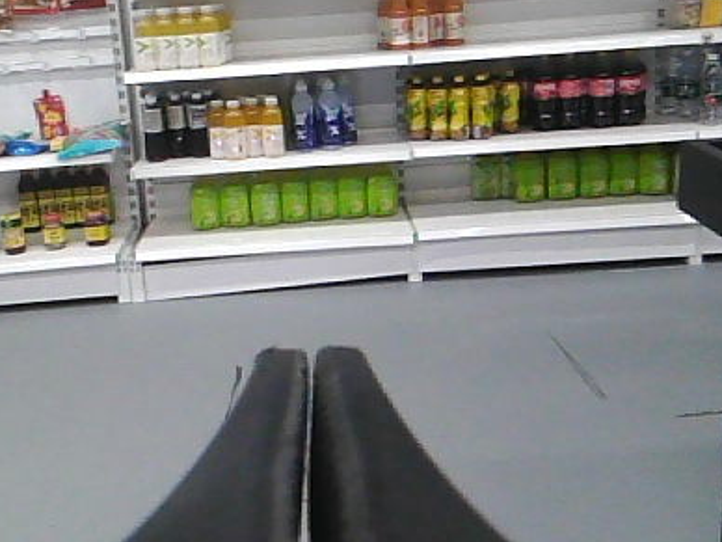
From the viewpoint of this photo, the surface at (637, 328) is 2580 mm away.
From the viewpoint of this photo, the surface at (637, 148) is 3151 mm away.
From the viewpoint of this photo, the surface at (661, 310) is 2698 mm away.
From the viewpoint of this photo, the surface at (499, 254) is 2998 mm away.
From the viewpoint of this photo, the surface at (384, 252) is 2960 mm away.
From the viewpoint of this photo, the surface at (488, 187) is 3253 mm away.
